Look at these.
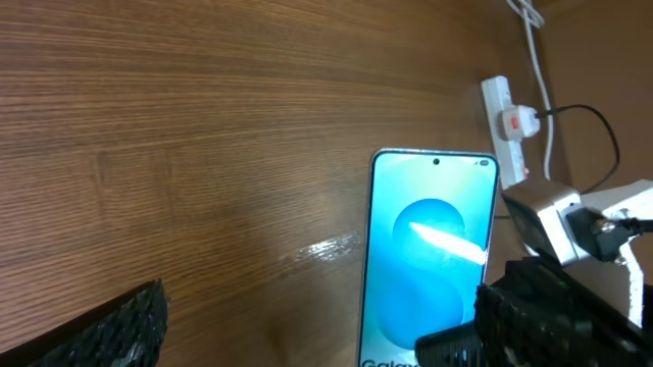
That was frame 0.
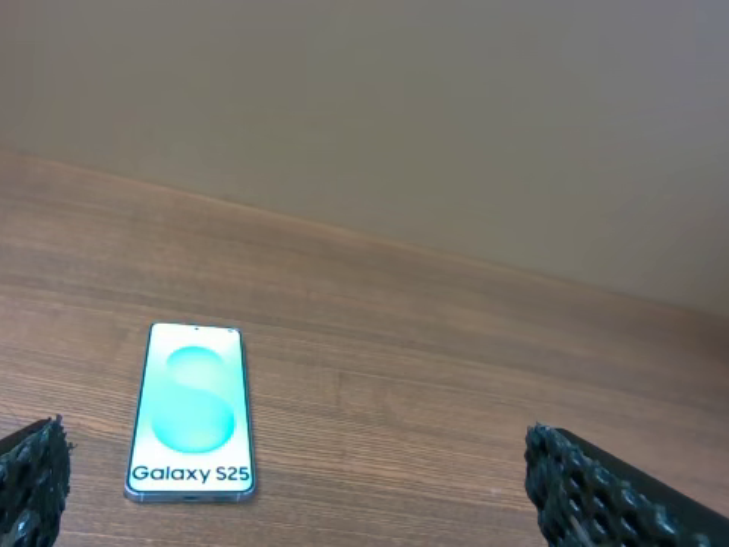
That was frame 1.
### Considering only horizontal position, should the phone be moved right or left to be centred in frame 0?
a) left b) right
a

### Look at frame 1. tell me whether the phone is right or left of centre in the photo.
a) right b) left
b

